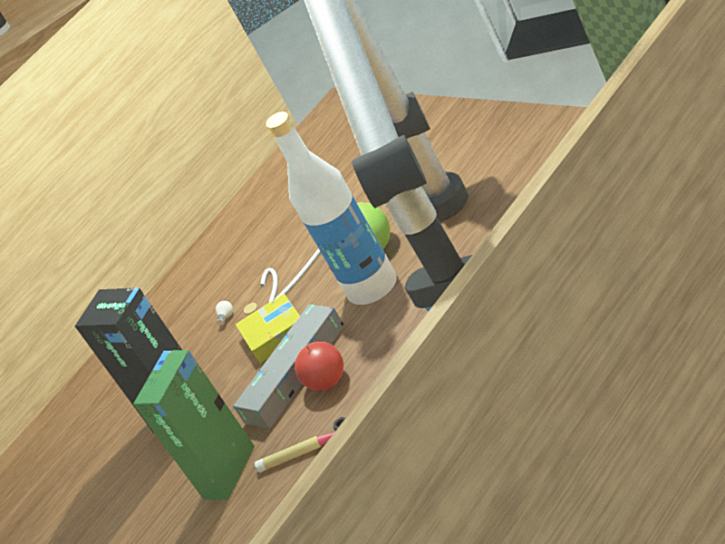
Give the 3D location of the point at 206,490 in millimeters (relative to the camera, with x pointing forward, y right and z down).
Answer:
(2010, -198, 276)

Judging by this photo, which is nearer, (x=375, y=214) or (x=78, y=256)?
(x=375, y=214)

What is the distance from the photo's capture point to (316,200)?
2.08 meters

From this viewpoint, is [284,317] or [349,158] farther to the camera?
[349,158]

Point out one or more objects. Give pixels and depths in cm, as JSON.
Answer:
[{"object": "bottle", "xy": [333, 218], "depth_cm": 209.9}]

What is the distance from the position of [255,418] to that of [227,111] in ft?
2.64

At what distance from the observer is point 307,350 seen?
2067mm

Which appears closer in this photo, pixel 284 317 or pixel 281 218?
pixel 284 317

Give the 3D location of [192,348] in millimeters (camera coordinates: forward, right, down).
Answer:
(2286, -245, 110)

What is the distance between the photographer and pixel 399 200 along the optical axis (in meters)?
1.71

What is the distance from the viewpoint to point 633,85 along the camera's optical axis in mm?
1778

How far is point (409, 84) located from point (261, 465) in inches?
87.80

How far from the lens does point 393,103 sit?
2138 millimetres

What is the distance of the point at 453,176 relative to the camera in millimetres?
2264

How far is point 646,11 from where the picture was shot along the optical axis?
3251 mm

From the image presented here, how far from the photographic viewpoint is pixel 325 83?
4293mm

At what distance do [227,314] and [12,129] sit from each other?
457mm

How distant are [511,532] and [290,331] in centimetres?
54.0
